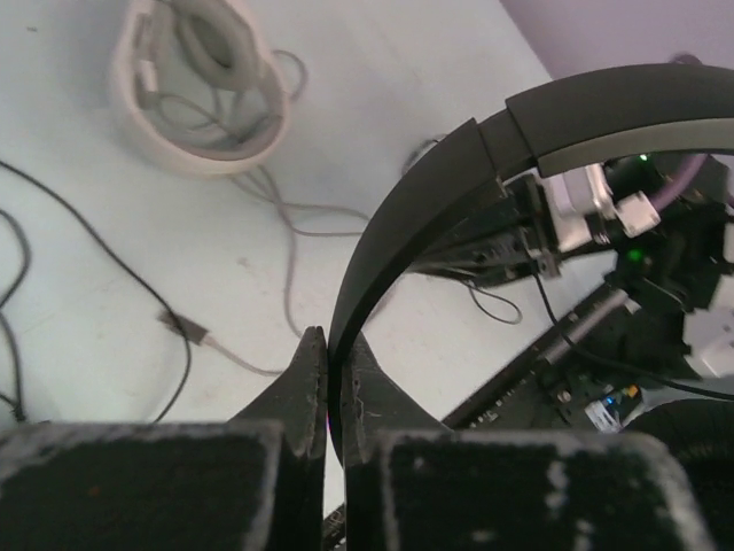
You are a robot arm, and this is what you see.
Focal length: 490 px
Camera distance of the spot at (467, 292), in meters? approximately 0.633 meters
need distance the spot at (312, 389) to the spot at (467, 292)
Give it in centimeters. approximately 55.8 centimeters
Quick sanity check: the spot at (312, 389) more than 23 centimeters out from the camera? no
